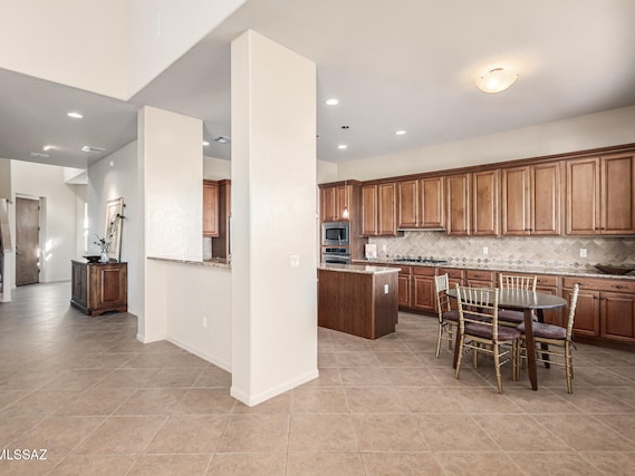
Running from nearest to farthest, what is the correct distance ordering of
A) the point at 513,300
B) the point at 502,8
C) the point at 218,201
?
the point at 502,8 → the point at 513,300 → the point at 218,201

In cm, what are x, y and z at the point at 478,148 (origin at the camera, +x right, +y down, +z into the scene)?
(272, -151, 586)

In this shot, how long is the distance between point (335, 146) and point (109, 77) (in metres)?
3.74

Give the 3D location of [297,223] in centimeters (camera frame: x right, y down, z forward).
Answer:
(-19, -13, 310)

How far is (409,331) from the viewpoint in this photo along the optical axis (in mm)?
4851

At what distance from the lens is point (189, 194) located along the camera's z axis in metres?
4.76

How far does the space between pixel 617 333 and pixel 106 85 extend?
6594 millimetres

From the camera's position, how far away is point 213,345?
3.61 m

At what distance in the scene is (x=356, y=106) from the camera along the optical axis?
174 inches

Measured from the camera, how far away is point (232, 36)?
2.76 m

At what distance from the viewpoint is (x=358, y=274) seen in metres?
4.56

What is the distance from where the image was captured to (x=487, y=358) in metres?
3.80

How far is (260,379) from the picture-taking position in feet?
9.19

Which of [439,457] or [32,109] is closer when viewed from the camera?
[439,457]

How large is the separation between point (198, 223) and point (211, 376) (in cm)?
238

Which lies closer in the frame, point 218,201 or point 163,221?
point 163,221

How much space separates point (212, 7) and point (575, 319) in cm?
523

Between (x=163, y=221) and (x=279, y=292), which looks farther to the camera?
(x=163, y=221)

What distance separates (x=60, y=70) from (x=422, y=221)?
553cm

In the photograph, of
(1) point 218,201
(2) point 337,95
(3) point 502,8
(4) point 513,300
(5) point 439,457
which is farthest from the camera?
(1) point 218,201

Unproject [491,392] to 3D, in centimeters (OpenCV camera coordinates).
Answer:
(150, 134, 298)

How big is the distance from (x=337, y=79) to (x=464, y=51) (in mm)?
1233

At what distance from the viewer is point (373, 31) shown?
2.81 metres
